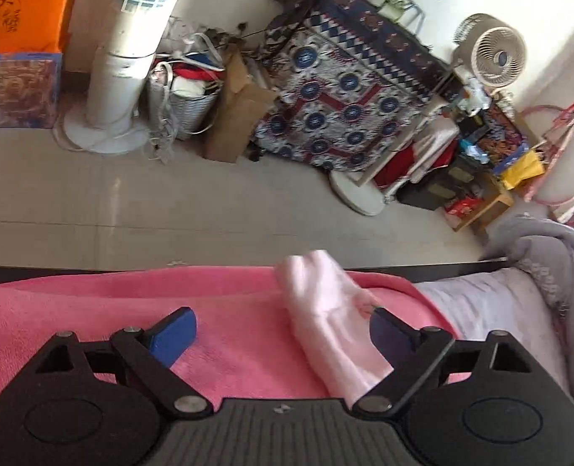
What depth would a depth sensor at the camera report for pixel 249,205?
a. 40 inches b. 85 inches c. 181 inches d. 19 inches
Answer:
a. 40 inches
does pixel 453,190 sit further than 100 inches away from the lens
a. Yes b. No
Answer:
b. No
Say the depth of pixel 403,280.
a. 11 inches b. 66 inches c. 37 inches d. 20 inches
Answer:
a. 11 inches
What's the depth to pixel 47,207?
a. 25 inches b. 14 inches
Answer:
a. 25 inches
